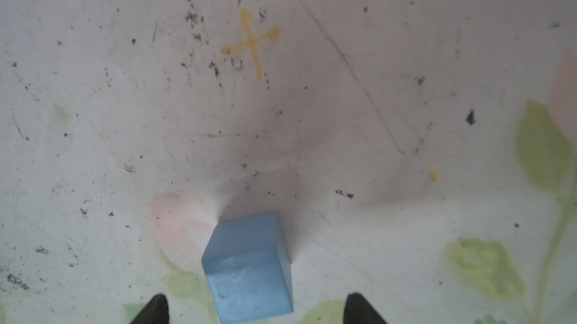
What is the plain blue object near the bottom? a cube
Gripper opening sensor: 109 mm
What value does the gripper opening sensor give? The gripper opening sensor reads 109 mm.
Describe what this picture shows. A light blue cube sits on a pale, scuffed surface with faded leaf and flower patterns, with two dark gripper tips at the bottom edge.
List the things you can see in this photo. blue cube, scuffed pale surface with a floral pattern, yellow cross mark, dark gripper tips
